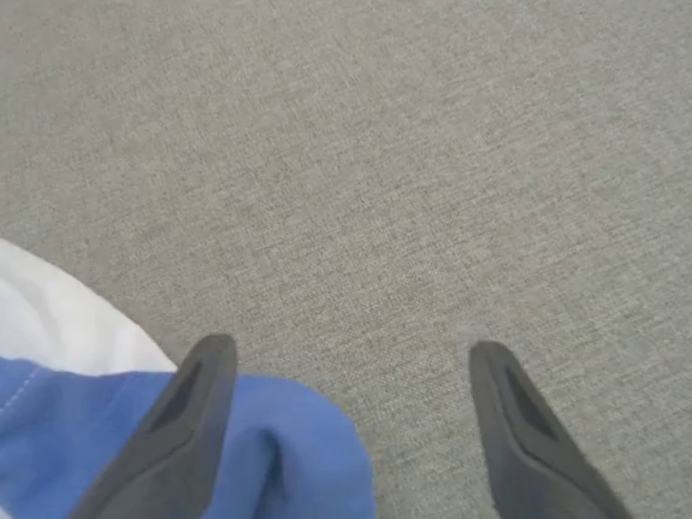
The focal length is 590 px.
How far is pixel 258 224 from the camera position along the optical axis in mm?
188

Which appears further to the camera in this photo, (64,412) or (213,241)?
(213,241)

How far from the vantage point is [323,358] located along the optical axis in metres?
0.161

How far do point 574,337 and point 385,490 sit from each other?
0.064m

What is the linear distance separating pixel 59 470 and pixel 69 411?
0.013 metres

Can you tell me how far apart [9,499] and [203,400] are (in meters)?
0.069

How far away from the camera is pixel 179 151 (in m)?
0.210

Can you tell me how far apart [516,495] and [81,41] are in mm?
261

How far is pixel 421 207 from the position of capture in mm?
184

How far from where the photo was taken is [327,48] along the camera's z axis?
23.0 cm

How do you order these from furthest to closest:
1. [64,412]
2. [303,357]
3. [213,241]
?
1. [213,241]
2. [303,357]
3. [64,412]

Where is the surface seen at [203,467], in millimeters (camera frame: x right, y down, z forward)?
(-20, 30, 82)

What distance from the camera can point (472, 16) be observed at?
23.0 cm

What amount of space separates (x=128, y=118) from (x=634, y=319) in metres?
0.184

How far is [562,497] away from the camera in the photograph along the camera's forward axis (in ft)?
0.243

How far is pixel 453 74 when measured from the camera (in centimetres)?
21.4

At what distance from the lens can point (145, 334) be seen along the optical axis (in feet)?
0.524

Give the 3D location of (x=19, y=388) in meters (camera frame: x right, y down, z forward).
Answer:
(-0.069, 0.027, 0.122)

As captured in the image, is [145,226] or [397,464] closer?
[397,464]

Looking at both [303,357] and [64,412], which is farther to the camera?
[303,357]

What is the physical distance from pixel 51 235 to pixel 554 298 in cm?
16.0

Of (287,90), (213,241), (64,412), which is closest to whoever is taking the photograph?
(64,412)

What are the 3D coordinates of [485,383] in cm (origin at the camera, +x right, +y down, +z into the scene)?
(2.2, 2.0, 9.5)
